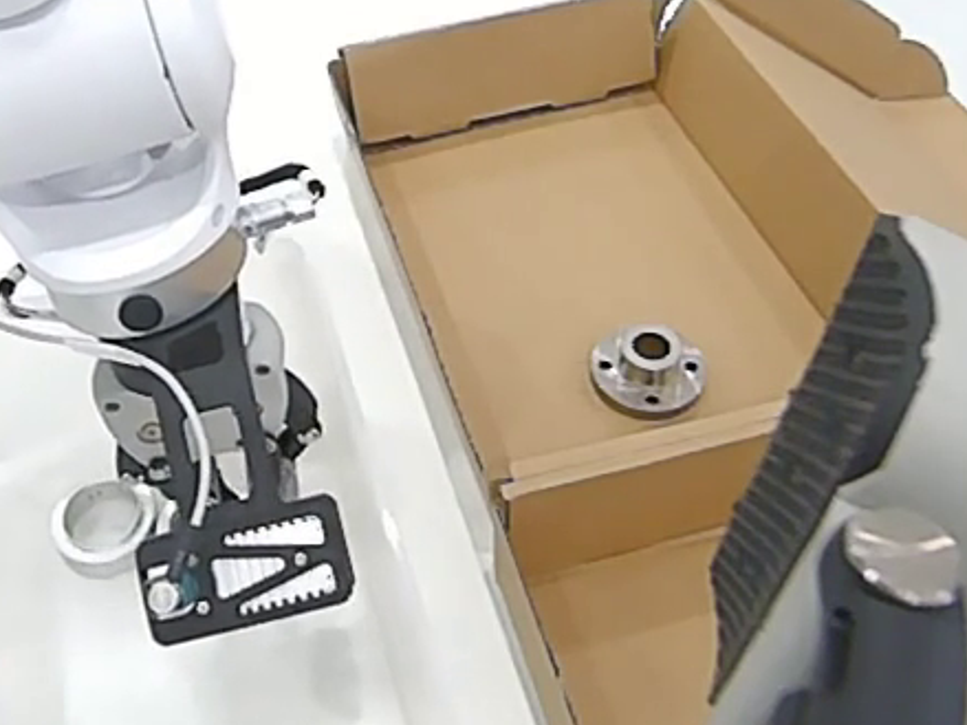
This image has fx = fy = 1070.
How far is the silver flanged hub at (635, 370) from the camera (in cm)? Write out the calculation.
True size ≈ 5.7 cm
Edge pixels: (591, 370), (703, 370)
Size in pixels = 703 - 591 = 112 px
Distance = focal length · true size / size in pixels = 1070 · 5.7 / 112 = 54.5 cm
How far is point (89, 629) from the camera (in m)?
0.469
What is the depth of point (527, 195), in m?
0.636
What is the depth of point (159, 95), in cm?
31.3
